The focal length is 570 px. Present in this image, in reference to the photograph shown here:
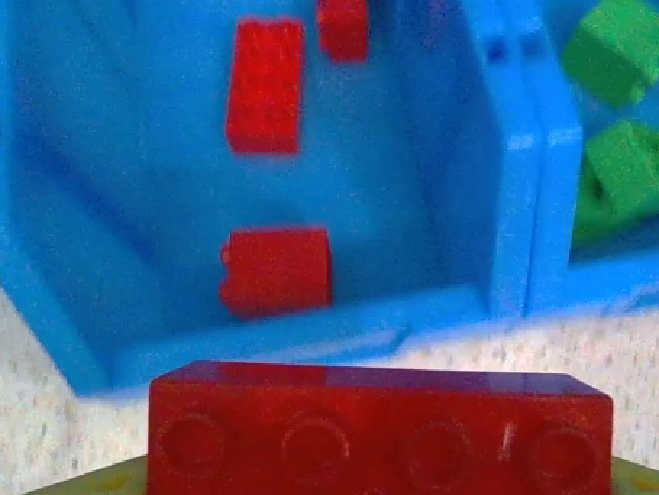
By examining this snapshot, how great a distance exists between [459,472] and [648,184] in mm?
177

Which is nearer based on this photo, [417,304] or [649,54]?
[417,304]

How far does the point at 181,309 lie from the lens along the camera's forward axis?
251 mm

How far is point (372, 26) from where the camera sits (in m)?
0.301

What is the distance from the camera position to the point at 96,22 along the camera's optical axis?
244mm

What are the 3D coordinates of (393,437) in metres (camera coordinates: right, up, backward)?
(0.009, -0.026, -0.074)

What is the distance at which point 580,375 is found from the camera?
234 millimetres

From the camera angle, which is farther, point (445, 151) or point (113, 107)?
point (113, 107)

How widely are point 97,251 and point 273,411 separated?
145 mm

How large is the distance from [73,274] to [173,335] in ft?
0.248

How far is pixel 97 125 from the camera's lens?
22.6 cm

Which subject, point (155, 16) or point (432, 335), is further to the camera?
point (155, 16)

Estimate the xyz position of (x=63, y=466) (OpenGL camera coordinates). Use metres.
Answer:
(-0.109, -0.090, -0.232)

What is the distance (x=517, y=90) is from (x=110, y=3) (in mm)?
200

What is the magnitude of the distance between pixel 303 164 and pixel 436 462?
0.706ft

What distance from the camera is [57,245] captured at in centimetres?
17.3

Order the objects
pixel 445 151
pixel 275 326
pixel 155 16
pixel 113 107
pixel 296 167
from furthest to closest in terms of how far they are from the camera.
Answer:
pixel 155 16
pixel 296 167
pixel 113 107
pixel 445 151
pixel 275 326

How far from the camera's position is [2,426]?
239 millimetres

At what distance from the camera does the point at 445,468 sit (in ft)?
0.239

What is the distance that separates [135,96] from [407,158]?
5.30 inches

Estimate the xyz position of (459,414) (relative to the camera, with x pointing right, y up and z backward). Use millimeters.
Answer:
(18, -23, -74)

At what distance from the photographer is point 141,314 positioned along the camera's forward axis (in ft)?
0.740

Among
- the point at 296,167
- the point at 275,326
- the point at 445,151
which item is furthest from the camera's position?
the point at 296,167
